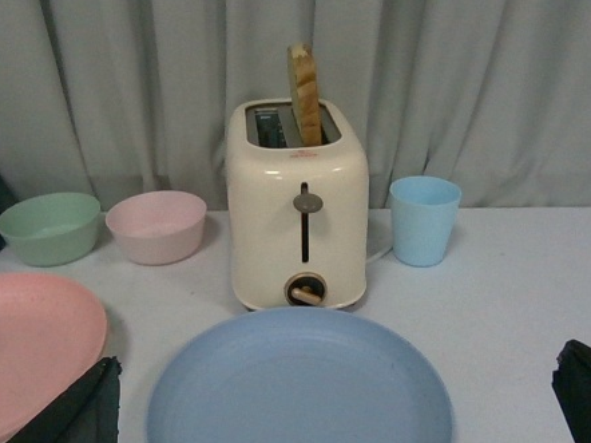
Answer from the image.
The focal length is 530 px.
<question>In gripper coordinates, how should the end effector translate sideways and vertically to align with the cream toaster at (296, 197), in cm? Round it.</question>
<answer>right by 1; down by 12</answer>
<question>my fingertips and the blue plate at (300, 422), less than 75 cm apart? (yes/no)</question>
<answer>Yes.</answer>
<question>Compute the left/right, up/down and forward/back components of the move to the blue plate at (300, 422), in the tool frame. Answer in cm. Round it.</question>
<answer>right by 1; down by 26; forward by 21</answer>
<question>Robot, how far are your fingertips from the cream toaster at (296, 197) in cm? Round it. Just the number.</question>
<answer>35</answer>
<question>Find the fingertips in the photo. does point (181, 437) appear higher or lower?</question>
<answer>Lower.</answer>
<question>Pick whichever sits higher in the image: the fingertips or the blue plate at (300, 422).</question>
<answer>The fingertips.</answer>
